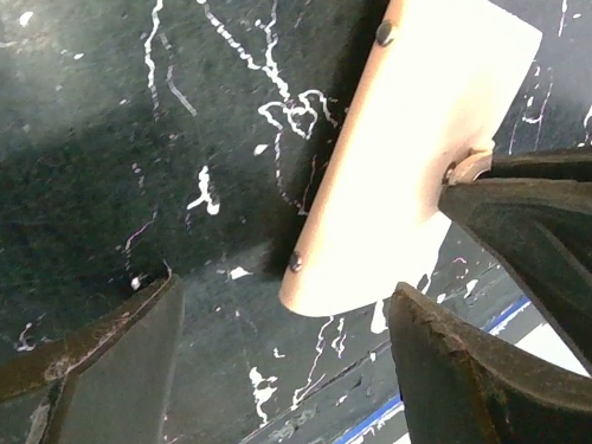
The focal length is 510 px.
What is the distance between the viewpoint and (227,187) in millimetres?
143

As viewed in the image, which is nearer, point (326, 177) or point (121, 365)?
point (121, 365)

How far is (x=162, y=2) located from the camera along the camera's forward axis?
10.6 cm

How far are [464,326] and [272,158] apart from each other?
72 millimetres

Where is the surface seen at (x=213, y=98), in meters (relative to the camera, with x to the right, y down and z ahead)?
(-0.020, -0.030, 0.125)

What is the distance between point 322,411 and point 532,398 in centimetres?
20.8

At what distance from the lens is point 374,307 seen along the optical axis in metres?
0.23

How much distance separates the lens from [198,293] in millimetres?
157

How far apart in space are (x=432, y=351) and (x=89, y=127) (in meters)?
0.09

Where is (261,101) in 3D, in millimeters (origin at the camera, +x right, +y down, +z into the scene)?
(-9, -32, 134)

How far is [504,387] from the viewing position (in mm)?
72

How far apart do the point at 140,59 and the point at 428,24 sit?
0.08 metres

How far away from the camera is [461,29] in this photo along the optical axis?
14.3 centimetres

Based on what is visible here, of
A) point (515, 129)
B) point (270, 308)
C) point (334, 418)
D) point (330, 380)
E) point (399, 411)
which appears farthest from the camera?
point (399, 411)

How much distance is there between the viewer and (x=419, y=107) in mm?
152

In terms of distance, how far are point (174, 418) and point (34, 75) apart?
132 mm

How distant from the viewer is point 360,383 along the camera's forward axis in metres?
0.27

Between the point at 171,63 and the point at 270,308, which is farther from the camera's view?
the point at 270,308

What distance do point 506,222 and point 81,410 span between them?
0.13 meters

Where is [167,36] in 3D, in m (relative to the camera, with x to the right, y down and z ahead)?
(-0.028, -0.040, 0.110)

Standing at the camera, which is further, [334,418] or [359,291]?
[334,418]

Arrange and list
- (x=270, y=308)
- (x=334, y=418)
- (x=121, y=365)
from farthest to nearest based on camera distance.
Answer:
1. (x=334, y=418)
2. (x=270, y=308)
3. (x=121, y=365)

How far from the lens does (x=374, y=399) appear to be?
29.1 centimetres
